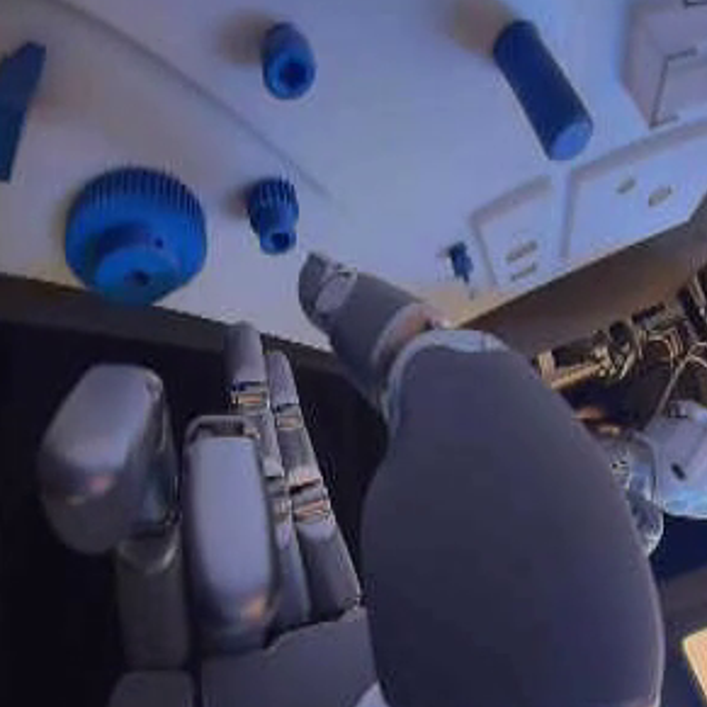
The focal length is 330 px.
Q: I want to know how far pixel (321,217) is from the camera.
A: Around 16.1 cm.
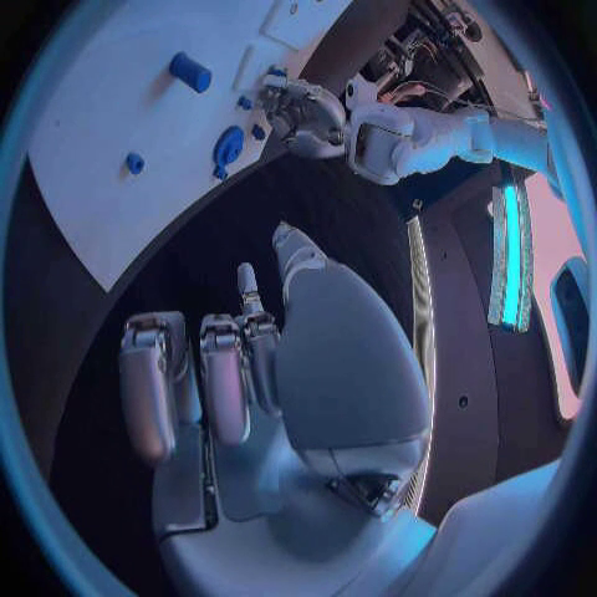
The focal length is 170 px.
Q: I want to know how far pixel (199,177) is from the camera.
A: Around 21.9 cm.
